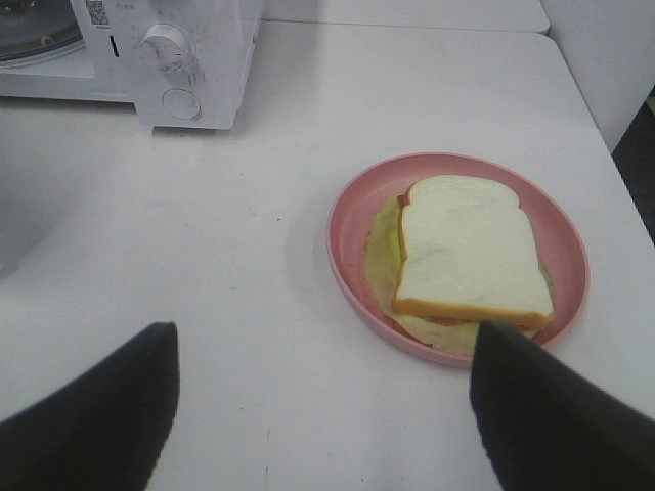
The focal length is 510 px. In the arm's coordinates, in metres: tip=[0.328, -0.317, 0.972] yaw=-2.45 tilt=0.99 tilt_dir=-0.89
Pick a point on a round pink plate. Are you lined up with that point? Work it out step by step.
Round pink plate: pixel (348, 229)
Spot straight below the gripper: below the image
Gap right in the image: about 0.031 m
Gap up in the image: about 0.211 m
Image right, in the arm's axes = (cos(yaw), sin(yaw)) = (cos(-2.45), sin(-2.45)) = (-0.770, -0.638)
Image up, in the arm's axes = (-sin(yaw), cos(yaw)) = (0.638, -0.770)
Move = gap right * image right + gap up * image up = 0.031 * (-0.770, -0.638) + 0.211 * (0.638, -0.770) = (0.111, -0.182) m
New position = tip + move = (0.328, -0.317) + (0.111, -0.182) = (0.439, -0.499) m
Distance to move = sqrt(0.111^2 + (-0.182)^2) = 0.213 m
Lined up (within 0.02 m)? 0.213 >= 0.02, so no
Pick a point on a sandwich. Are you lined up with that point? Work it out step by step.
Sandwich: pixel (465, 261)
Spot straight below the gripper: below the image
Gap right in the image: about 0.111 m
Gap up in the image: about 0.152 m
Image right, in the arm's axes = (cos(yaw), sin(yaw)) = (cos(-2.45), sin(-2.45)) = (-0.770, -0.638)
Image up, in the arm's axes = (-sin(yaw), cos(yaw)) = (0.638, -0.770)
Move = gap right * image right + gap up * image up = 0.111 * (-0.770, -0.638) + 0.152 * (0.638, -0.770) = (0.012, -0.188) m
New position = tip + move = (0.328, -0.317) + (0.012, -0.188) = (0.340, -0.505) m
Distance to move = sqrt(0.012^2 + (-0.188)^2) = 0.188 m
Lined up (within 0.02 m)? 0.188 >= 0.02, so no
